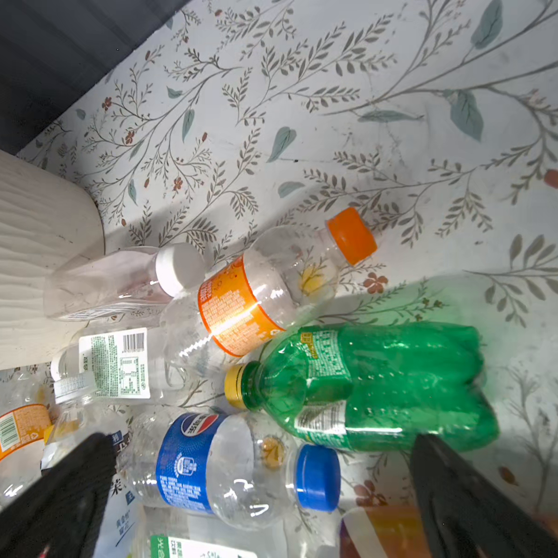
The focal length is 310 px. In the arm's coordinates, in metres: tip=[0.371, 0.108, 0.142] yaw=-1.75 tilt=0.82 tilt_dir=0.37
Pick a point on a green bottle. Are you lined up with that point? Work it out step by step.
Green bottle: pixel (380, 381)
Going straight down, the gripper lands at: (348, 403)
Error right in the image: about 0.016 m
Error up in the image: about 0.012 m
Image right, in the arm's axes = (cos(yaw), sin(yaw)) = (cos(-1.75), sin(-1.75)) = (-0.178, -0.984)
Image up, in the arm's axes = (-sin(yaw), cos(yaw)) = (0.984, -0.178)
Move = error right * image right + error up * image up = 0.016 * (-0.178, -0.984) + 0.012 * (0.984, -0.178) = (0.009, -0.018) m
New position = tip + move = (0.371, 0.108) + (0.009, -0.018) = (0.380, 0.090) m
Distance to move = sqrt(0.009^2 + (-0.018)^2) = 0.02012 m
Lined up (within 0.02 m)? 0.02012 >= 0.02, so no
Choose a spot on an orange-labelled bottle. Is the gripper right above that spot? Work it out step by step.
Orange-labelled bottle: pixel (249, 303)
Going straight down, the gripper lands at: (348, 403)
Error right in the image: about -0.056 m
Error up in the image: about 0.054 m
Image right, in the arm's axes = (cos(yaw), sin(yaw)) = (cos(-1.75), sin(-1.75)) = (-0.178, -0.984)
Image up, in the arm's axes = (-sin(yaw), cos(yaw)) = (0.984, -0.178)
Move = error right * image right + error up * image up = -0.056 * (-0.178, -0.984) + 0.054 * (0.984, -0.178) = (0.063, 0.045) m
New position = tip + move = (0.371, 0.108) + (0.063, 0.045) = (0.434, 0.153) m
Distance to move = sqrt(0.063^2 + 0.045^2) = 0.077 m
Lined up (within 0.02 m)? 0.077 >= 0.02, so no
